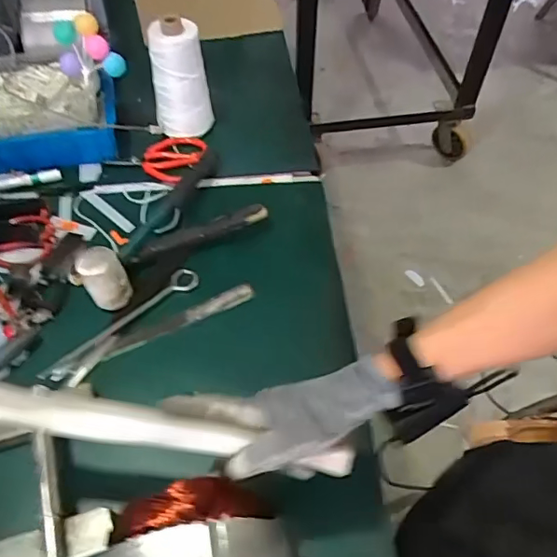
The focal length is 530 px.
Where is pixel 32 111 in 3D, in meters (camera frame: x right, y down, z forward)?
(-0.326, -0.220, 0.705)

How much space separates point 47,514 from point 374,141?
1.68 metres

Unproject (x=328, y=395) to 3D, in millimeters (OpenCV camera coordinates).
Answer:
(39, 90, 408)

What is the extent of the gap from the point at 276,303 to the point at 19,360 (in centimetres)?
31.6

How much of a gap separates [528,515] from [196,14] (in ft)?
3.83

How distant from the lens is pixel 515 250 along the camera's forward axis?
1734 millimetres

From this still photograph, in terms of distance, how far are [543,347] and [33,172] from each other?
71.4cm

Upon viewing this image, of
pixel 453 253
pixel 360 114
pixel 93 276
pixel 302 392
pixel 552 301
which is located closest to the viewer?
pixel 552 301

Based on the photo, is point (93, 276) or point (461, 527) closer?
point (461, 527)

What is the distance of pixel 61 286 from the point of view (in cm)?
66.2

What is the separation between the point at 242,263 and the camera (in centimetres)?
69.7

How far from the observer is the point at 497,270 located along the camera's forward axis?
169.3cm

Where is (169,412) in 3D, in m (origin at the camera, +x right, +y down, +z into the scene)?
(-0.087, 0.107, 0.419)

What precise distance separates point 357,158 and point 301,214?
3.698 feet

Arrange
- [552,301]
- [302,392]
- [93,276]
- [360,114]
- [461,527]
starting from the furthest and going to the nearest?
[360,114] → [93,276] → [461,527] → [302,392] → [552,301]

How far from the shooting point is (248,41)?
92.8cm

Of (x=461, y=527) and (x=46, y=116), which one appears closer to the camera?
(x=461, y=527)

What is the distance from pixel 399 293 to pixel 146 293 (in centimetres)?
100.7

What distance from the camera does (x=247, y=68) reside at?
2.907 ft

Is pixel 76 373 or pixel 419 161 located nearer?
pixel 76 373

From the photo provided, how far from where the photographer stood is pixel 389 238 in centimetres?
168.0

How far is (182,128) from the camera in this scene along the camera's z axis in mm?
821

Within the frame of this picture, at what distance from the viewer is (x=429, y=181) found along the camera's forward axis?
178.0cm
